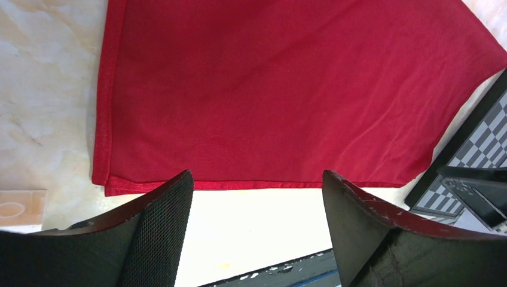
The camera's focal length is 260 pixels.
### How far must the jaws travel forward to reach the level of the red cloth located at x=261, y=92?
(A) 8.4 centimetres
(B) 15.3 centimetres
A

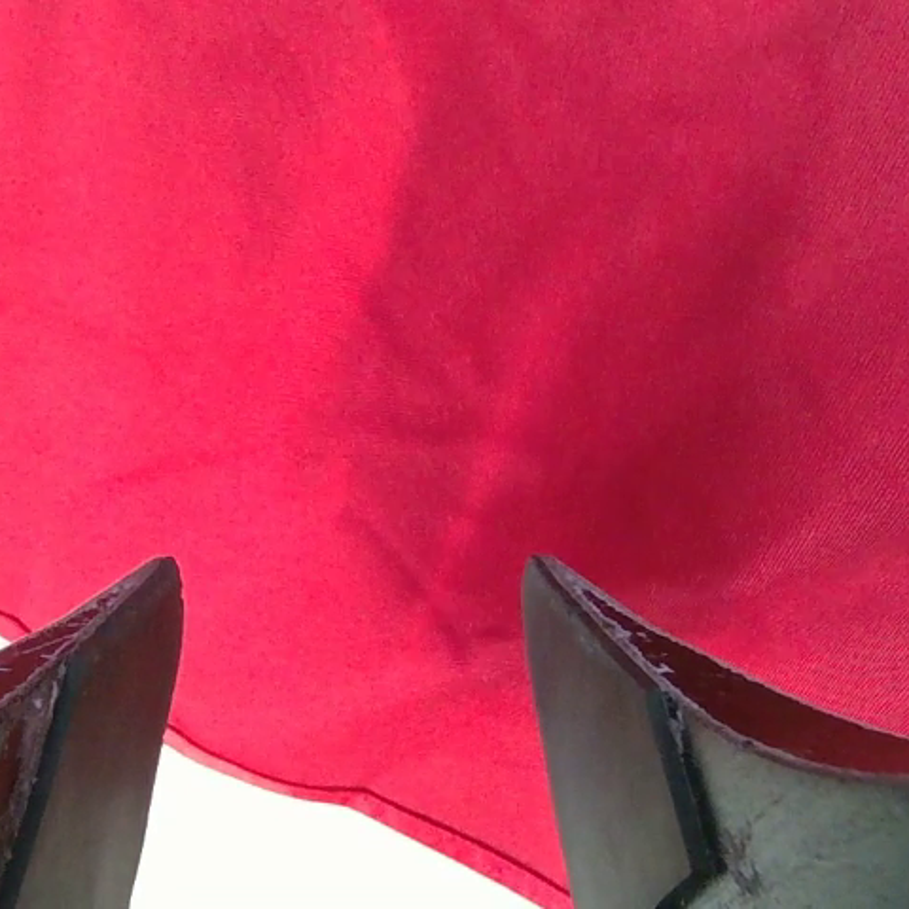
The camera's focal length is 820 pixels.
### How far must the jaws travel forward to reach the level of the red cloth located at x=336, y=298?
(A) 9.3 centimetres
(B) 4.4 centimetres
B

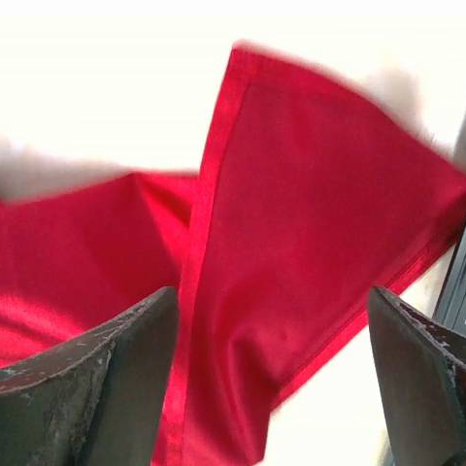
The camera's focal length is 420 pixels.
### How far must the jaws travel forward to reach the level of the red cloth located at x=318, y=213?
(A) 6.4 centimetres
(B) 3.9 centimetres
B

